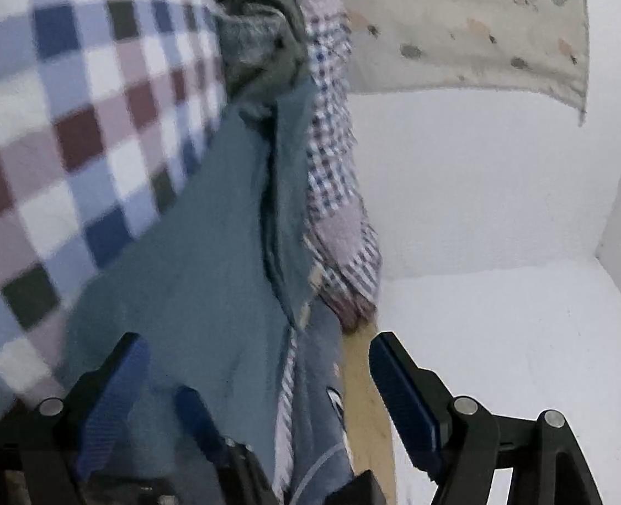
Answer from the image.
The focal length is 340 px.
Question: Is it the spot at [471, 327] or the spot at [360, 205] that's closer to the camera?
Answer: The spot at [360, 205]

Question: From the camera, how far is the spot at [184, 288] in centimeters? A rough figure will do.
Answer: 21 cm

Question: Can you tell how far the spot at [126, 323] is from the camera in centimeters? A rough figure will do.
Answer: 16 cm

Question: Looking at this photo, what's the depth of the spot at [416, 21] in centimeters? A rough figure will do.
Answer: 115 cm

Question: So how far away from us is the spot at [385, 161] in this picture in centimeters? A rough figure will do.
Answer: 156 cm

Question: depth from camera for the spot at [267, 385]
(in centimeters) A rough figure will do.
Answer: 50 cm

